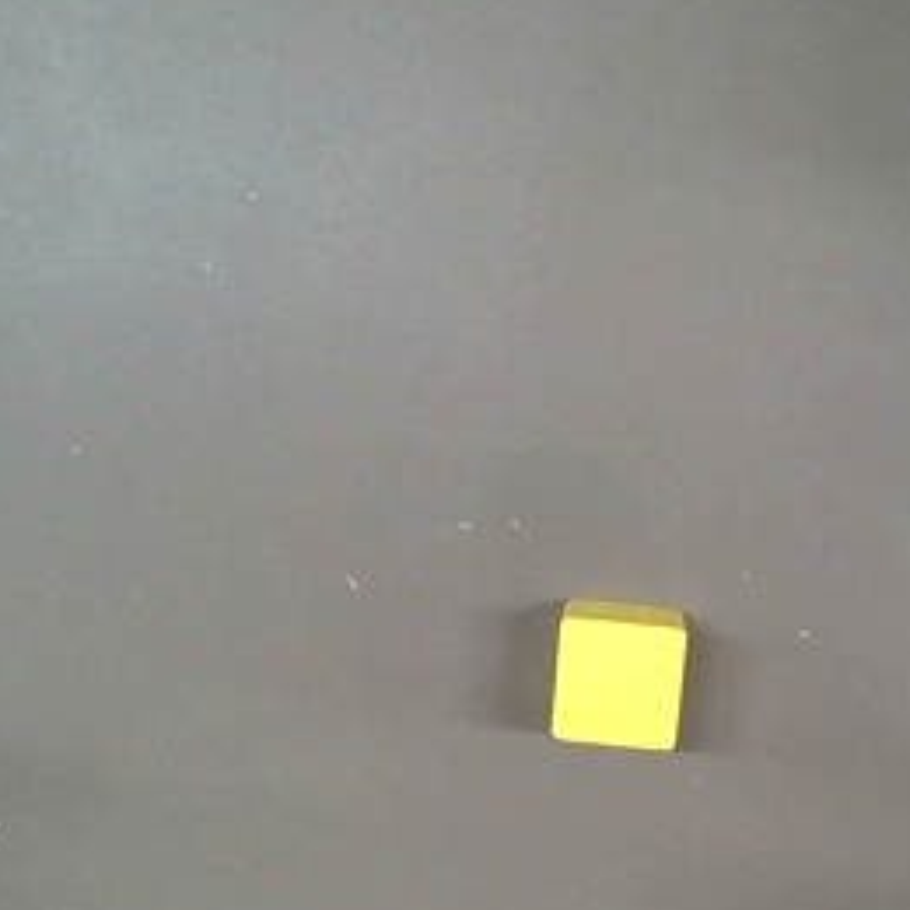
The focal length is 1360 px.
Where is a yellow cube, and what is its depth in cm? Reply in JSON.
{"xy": [617, 691], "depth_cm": 53.7}
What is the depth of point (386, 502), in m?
0.571
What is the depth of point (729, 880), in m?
0.595
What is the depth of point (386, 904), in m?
0.599
